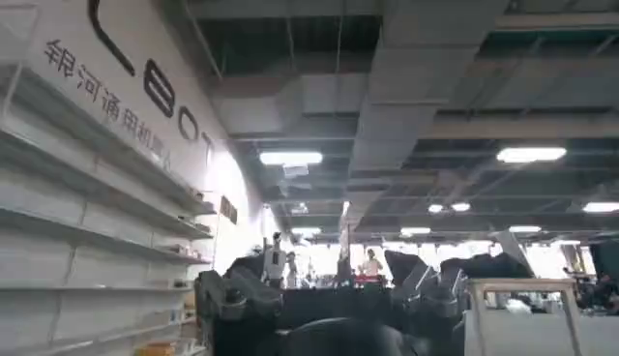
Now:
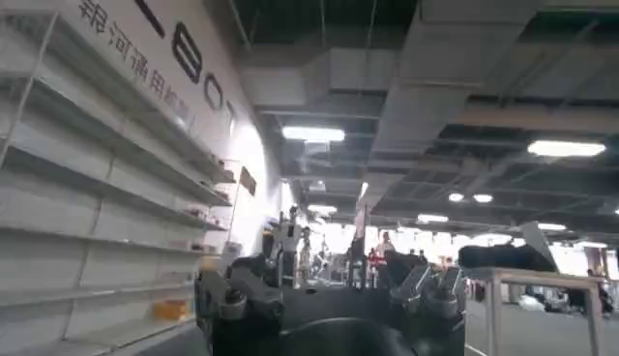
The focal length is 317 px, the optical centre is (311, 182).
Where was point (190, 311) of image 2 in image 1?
[176, 353]
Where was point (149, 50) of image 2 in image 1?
[120, 90]
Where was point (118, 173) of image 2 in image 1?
[92, 217]
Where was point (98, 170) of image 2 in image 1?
[70, 216]
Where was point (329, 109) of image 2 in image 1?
[304, 133]
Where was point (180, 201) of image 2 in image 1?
[159, 239]
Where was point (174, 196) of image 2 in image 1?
[152, 234]
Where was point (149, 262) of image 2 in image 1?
[129, 305]
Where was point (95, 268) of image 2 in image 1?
[69, 320]
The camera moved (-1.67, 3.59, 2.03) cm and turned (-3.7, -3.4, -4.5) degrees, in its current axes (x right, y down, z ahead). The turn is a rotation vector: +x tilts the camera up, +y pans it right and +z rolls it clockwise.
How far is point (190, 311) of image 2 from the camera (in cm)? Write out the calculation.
Same point in image 1: (176, 353)
Lens distortion: small
With the camera's turn undone = (176, 353) rotated by (3.7, 3.4, 4.5) degrees = (190, 314)
Disparity in y = 314 - 311 = 3 px, too small to triangulate
Estimated depth ≈ 255.8 cm
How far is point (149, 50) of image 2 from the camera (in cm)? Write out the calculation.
Same point in image 1: (120, 90)
Lens distortion: small
With the camera's turn undone = (120, 90) rotated by (3.7, 3.4, 4.5) degrees = (149, 57)
Disparity in y = 57 - 50 = 7 px, too small to triangulate
Estimated depth ≈ 226.2 cm
